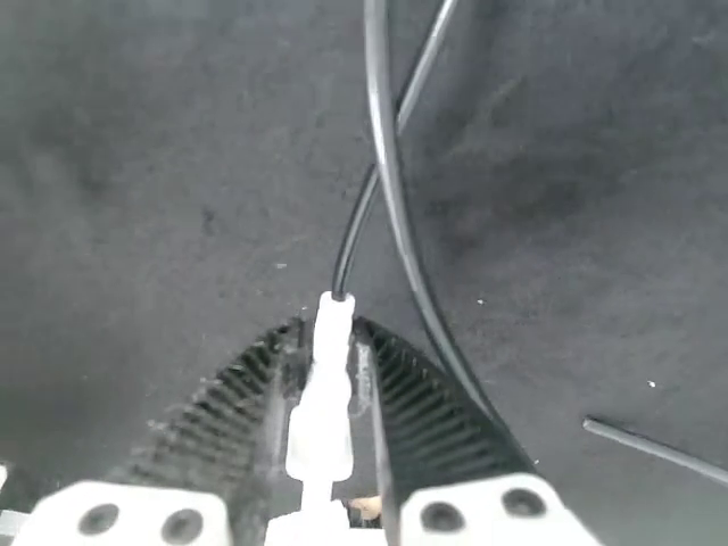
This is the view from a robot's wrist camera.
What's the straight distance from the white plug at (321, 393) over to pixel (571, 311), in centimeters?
9.2
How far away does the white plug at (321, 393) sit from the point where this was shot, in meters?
0.121
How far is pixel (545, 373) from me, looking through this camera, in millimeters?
187
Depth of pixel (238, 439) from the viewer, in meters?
0.089
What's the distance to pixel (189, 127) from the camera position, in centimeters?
13.4
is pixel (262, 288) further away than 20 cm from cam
no
